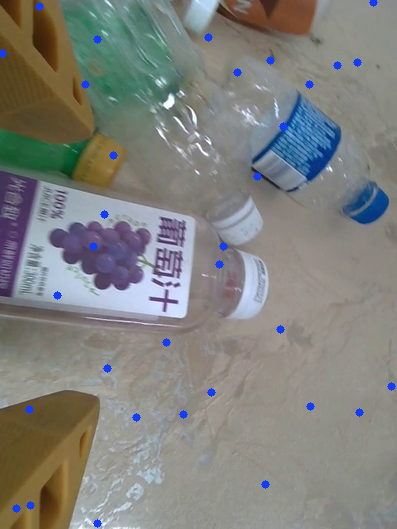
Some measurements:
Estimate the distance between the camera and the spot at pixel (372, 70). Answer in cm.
36.5
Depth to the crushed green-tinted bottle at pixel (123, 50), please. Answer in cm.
13.4
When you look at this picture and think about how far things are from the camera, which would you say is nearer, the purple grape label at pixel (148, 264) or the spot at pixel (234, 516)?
purple grape label at pixel (148, 264)
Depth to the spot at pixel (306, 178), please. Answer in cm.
21.9
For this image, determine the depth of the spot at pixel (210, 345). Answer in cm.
20.1
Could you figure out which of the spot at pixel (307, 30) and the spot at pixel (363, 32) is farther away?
spot at pixel (363, 32)
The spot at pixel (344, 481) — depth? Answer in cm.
21.7
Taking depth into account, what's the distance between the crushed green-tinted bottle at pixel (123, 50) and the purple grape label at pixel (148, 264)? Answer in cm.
9.3
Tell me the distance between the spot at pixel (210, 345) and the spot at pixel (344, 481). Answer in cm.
13.5
